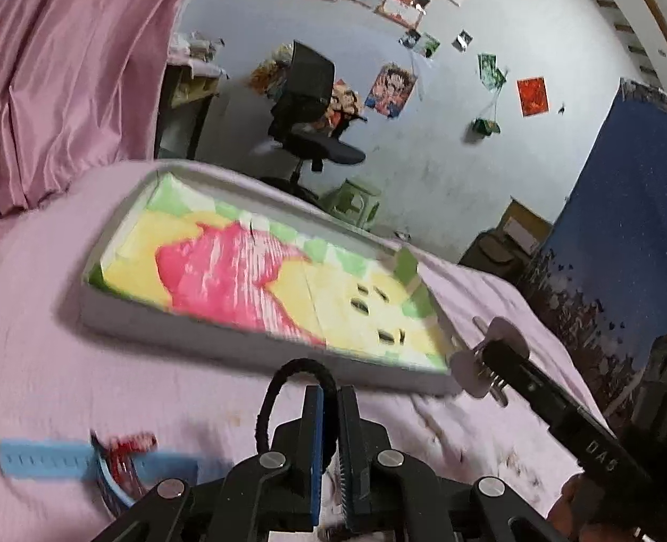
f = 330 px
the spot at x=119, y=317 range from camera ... 0.161 metres
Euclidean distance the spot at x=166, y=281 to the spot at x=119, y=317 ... 0.075 metres
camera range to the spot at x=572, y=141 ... 2.302 metres
